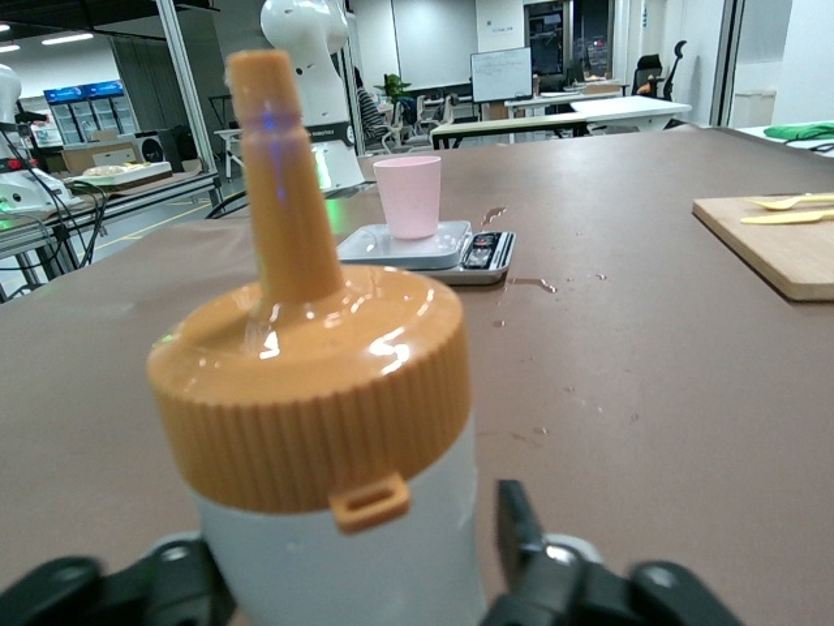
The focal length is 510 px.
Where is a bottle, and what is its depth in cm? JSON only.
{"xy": [327, 393], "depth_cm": 8.5}
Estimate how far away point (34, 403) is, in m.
0.396
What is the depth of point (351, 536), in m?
0.093
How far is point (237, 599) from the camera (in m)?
0.110
